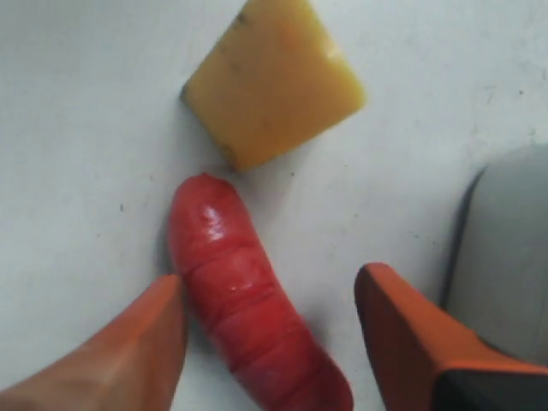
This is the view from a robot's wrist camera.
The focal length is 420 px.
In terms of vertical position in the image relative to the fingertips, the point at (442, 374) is further down.
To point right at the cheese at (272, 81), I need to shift 0 centimetres left and 6 centimetres up.
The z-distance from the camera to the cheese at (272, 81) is 10 centimetres.
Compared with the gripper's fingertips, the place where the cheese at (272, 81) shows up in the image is higher.
